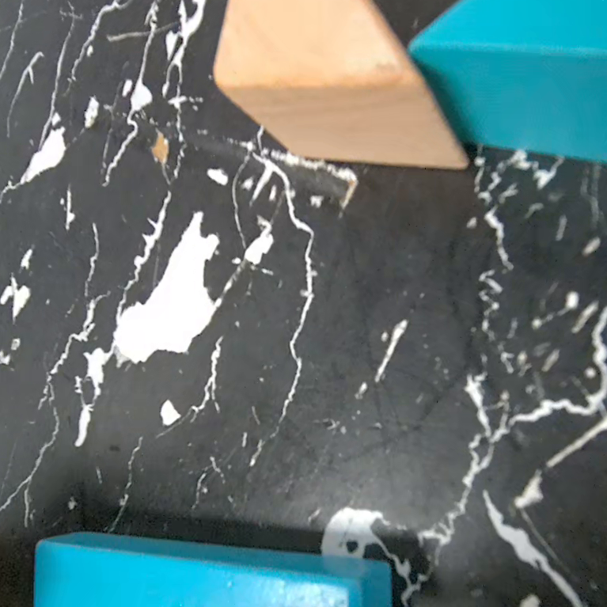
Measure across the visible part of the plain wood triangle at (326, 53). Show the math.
True size ≈ 2.9 cm
Edges: (242, 109), (382, 17)
Size in pixels = √((382 - 242)² + (109 - 17)²) = 168 px
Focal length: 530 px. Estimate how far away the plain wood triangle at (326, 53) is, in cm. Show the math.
Depth = focal length · true size / size in pixels = 530 · 2.9 / 168 = 9.1 cm
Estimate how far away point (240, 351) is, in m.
0.124
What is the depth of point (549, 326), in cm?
9.2
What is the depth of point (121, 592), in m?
0.108
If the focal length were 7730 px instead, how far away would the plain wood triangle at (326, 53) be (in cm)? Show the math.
Depth = focal length · true size / size in pixels = 7730 · 2.9 / 168 = 133.4 cm
